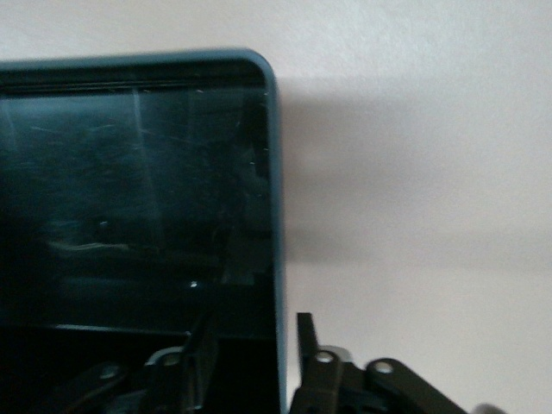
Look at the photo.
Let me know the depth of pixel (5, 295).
That's 11.3 inches.
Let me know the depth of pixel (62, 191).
That's 10.1 inches.
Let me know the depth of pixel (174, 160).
That's 9.5 inches.
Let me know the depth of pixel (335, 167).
That's 9.9 inches.
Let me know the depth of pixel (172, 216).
That's 10.0 inches.
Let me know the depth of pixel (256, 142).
That's 9.2 inches.
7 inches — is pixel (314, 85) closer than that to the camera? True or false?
False
